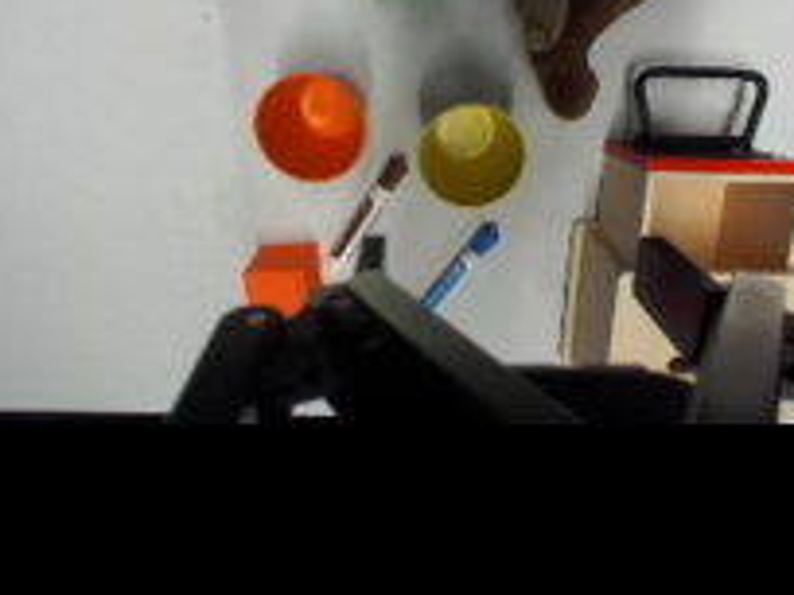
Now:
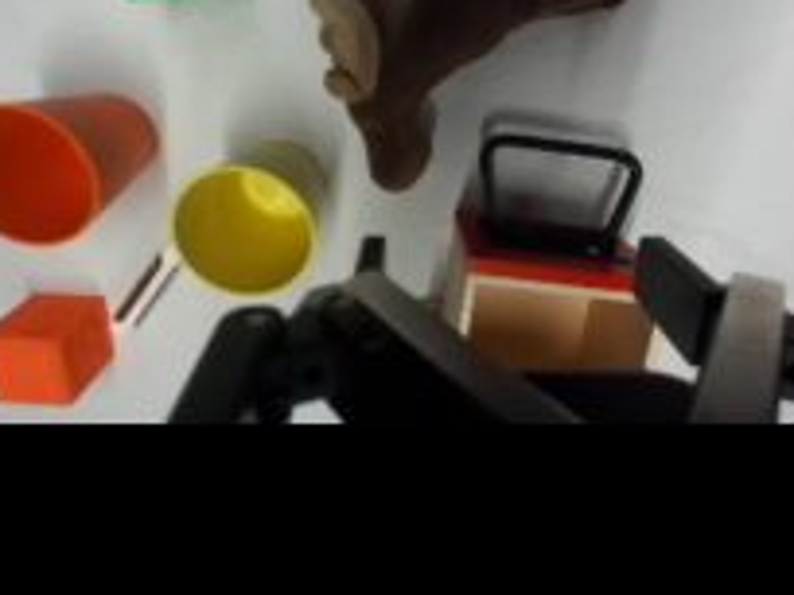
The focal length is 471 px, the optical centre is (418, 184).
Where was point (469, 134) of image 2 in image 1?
[615, 74]
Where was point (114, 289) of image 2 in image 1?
[327, 234]
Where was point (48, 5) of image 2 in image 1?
[287, 8]
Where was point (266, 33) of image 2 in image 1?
[453, 9]
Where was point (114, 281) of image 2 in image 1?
[328, 228]
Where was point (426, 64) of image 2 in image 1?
[600, 13]
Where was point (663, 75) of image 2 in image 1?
[777, 6]
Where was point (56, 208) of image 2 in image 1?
[312, 159]
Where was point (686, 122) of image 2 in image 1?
out of view
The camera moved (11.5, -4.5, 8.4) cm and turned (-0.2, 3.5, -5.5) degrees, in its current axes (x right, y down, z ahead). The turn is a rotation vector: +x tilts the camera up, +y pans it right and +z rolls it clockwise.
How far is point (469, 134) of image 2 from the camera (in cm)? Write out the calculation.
Match in image 1: (615, 74)
Lens distortion: small
Without the rotation = (615, 74) rotated by (0.2, -3.5, 5.5) degrees = (592, 92)
Shift in x = 592 - 469 = 123 px
Pixels from centre = 592 - 418 = 174 px
Depth = (focal length * move right - pixels from centre * move ahead) / shift = (471 * 11.5 - 174 * 8.4) / 123 = (5416.5 - 1461.6) / 123 = 3954.9 / 123 = 32.2 cm
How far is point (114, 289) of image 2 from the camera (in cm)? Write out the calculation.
Match in image 1: (327, 234)
Lens distortion: small
Without the rotation = (327, 234) rotated by (0.2, -3.5, 5.5) degrees = (292, 223)
Shift in x = 292 - 114 = 178 px
Pixels from centre = 292 - 418 = -126 px
Depth = (focal length * move right - pixels from centre * move ahead) / shift = (471 * 11.5 - (-126) * 8.4) / 178 = (5416.5 - (-1058.4)) / 178 = 6474.9 / 178 = 36.4 cm
